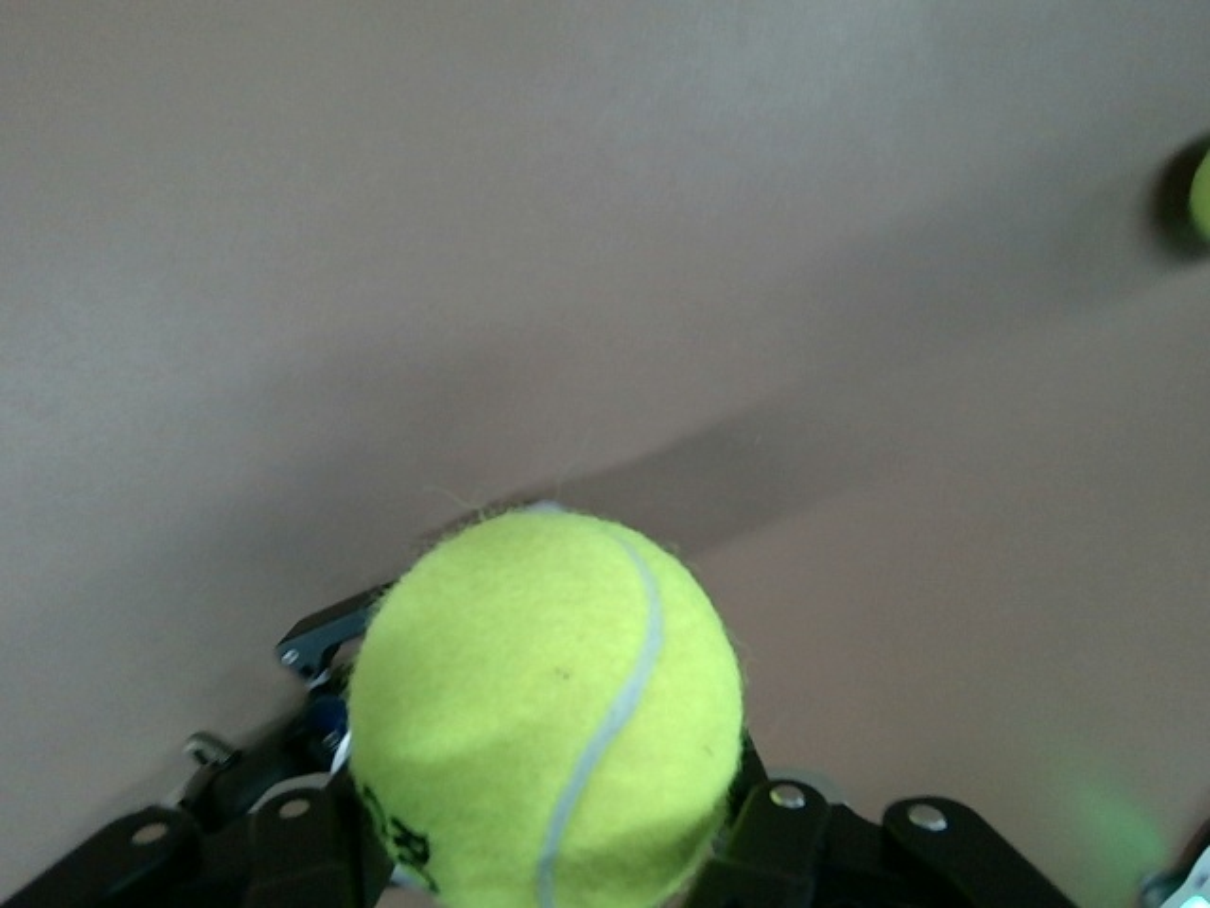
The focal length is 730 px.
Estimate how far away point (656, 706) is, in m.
0.105
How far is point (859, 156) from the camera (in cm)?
38.2
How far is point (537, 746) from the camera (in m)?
0.100
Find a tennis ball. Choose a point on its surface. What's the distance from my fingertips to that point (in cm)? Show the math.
Where the fingertips would meet: pixel (561, 723), depth ≈ 16.4 cm
Tennis ball: pixel (549, 714), depth ≈ 10.1 cm
Forward = object depth - fingertip depth = 10.1 - 16.4 = -6.3 cm
Right of the fingertips ≈ 0.2 cm
Down from the fingertips ≈ -2.4 cm
Straight-line distance = sqrt(forward^2 + right^2 + down^2) = sqrt((-6.3)^2 + 0.2^2 + (-2.4)^2) = 6.7 cm
